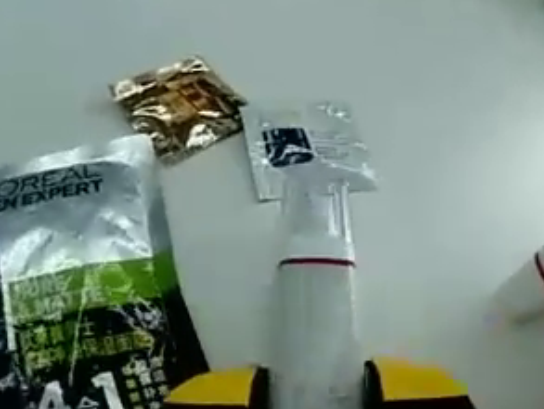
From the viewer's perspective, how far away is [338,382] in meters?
0.102

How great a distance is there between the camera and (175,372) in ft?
0.424

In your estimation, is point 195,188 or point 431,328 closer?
point 431,328

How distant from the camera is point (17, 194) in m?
0.156

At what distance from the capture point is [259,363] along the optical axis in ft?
0.454

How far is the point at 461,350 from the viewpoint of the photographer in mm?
150

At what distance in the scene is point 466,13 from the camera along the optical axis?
0.379m

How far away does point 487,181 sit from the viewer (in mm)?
216

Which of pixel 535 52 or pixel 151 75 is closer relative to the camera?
pixel 151 75

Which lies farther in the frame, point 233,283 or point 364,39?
point 364,39

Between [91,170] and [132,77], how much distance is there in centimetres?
7.5

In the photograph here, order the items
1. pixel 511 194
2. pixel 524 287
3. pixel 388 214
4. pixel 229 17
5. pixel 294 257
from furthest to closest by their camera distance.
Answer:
pixel 229 17, pixel 511 194, pixel 388 214, pixel 524 287, pixel 294 257

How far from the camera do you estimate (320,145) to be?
0.682 ft

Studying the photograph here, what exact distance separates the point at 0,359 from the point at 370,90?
0.253 m

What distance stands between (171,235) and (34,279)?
0.063 m

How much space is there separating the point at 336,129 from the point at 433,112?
0.260 feet

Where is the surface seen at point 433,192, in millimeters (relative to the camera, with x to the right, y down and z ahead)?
(88, -6, 202)

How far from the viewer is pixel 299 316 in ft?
0.377

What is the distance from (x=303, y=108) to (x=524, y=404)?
198 millimetres

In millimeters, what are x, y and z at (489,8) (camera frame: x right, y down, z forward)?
(286, -262, 417)

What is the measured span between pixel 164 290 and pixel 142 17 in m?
0.211

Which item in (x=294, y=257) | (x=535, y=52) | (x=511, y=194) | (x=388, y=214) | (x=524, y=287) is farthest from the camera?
(x=535, y=52)

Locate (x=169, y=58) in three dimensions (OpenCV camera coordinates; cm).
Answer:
(-6.7, -9.1, 23.2)
